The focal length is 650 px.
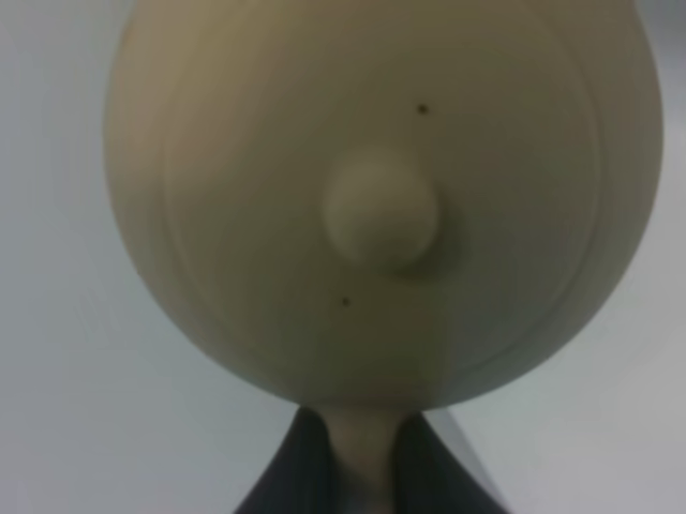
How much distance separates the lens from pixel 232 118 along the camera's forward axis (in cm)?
8.5

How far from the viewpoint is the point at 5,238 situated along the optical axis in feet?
0.811

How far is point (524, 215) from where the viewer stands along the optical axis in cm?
9.2

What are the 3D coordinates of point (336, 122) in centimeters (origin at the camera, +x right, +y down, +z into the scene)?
(-0.2, -1.8, 8.5)

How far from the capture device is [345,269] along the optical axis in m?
0.094

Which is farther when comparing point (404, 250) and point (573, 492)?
point (573, 492)

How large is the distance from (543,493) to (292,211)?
1.105 ft

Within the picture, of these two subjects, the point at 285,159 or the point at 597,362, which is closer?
the point at 285,159

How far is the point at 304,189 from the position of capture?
0.089 m

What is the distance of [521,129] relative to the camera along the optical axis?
8.7cm

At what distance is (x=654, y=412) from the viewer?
0.296 m

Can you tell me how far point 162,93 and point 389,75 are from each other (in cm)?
3.0

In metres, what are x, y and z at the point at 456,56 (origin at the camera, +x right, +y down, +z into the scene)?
(0.014, -0.026, 0.083)

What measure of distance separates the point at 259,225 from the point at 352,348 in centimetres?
2.4

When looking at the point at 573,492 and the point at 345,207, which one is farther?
the point at 573,492

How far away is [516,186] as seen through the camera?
0.090 meters

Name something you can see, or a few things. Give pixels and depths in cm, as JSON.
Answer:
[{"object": "brown teapot", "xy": [381, 205], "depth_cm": 8.7}]
